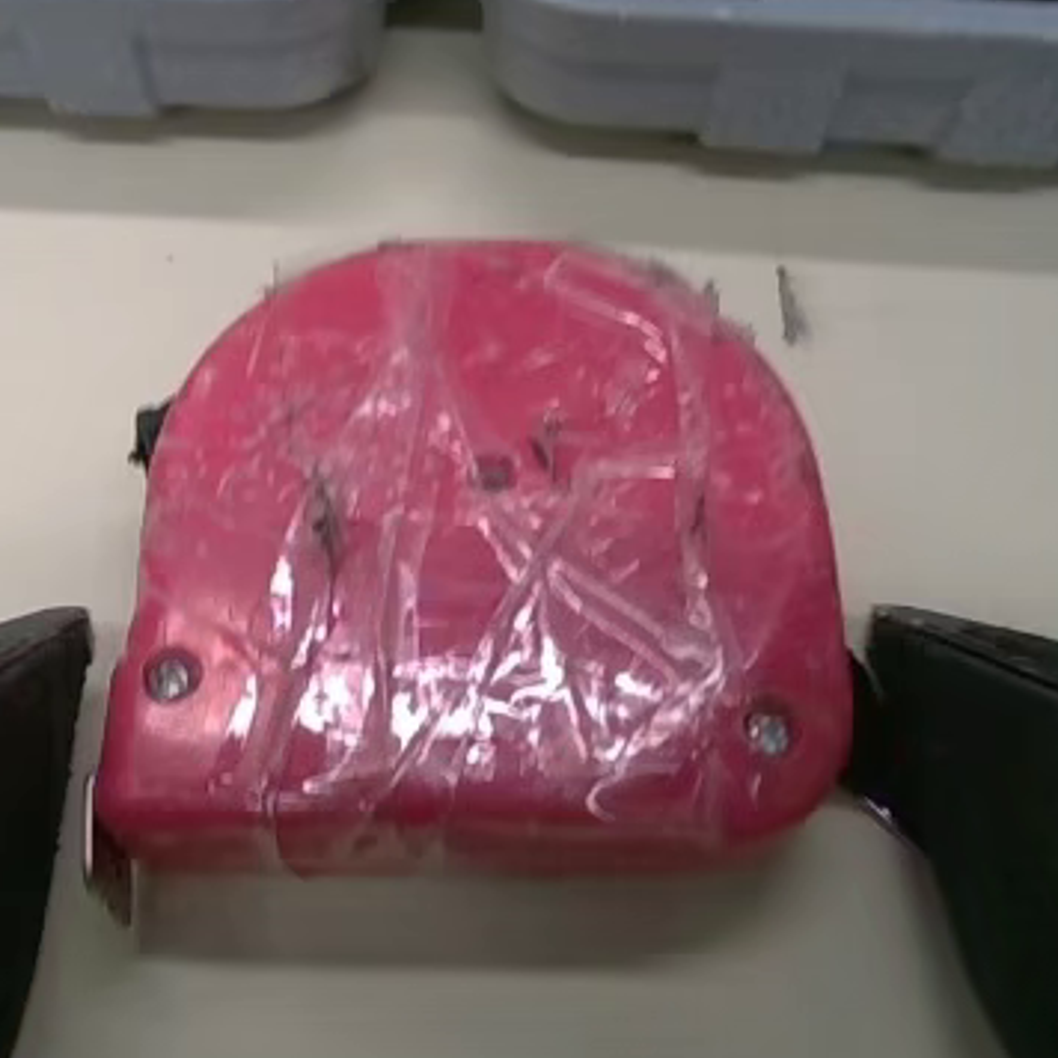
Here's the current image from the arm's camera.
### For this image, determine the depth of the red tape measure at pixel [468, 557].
Approximately 8.9 cm.

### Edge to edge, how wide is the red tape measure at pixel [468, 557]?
Probably around 5.3 cm.

